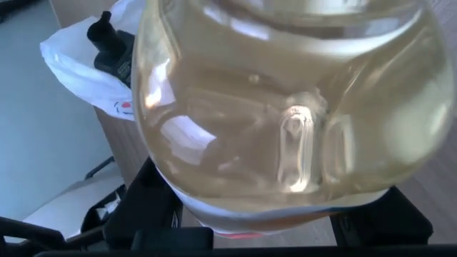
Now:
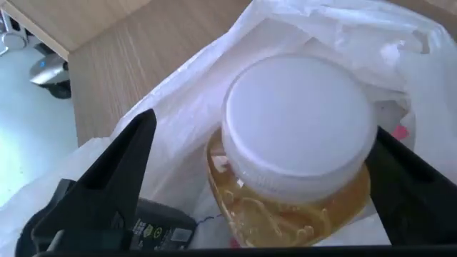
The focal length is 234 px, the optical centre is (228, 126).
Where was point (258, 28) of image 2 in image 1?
out of view
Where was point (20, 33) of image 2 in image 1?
out of view
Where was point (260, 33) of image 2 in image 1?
out of view
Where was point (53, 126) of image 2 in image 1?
out of view
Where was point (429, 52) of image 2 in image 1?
out of view
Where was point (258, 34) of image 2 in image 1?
out of view
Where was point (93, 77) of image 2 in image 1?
out of view
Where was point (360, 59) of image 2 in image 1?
out of view
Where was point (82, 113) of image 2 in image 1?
[67, 11]
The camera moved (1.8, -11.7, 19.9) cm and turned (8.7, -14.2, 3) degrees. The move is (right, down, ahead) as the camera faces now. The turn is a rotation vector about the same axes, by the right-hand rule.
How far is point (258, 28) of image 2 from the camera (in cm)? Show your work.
Same point in image 1: out of view, so can't triangulate
Depth ≈ 17.8 cm
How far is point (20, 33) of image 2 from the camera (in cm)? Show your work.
Same point in image 1: out of view, so can't triangulate
Depth ≈ 123.3 cm
